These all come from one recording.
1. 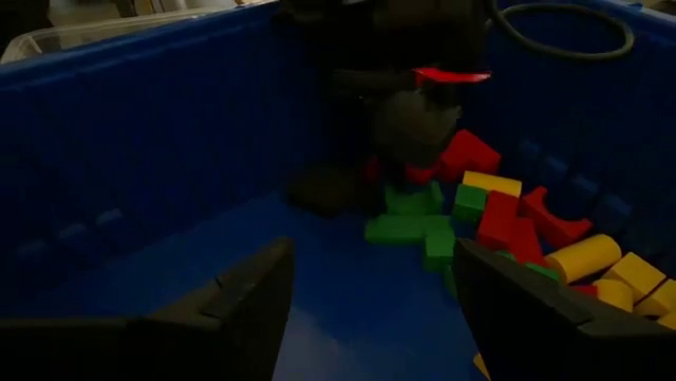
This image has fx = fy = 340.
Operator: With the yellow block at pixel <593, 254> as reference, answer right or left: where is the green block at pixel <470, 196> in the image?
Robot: left
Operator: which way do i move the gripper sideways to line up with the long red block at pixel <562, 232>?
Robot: right
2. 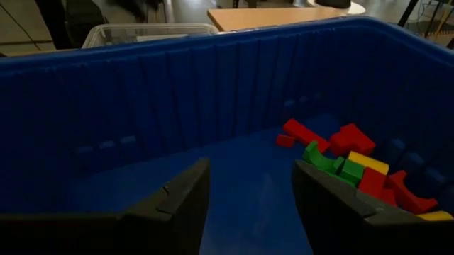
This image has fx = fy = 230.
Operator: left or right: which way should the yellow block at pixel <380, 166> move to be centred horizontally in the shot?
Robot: left
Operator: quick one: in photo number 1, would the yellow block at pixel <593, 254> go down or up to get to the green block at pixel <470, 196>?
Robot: up
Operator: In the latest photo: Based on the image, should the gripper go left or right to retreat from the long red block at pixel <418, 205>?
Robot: left
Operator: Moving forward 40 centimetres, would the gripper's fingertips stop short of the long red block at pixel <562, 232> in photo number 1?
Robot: no
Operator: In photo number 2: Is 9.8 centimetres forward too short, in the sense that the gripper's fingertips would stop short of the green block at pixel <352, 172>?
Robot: yes
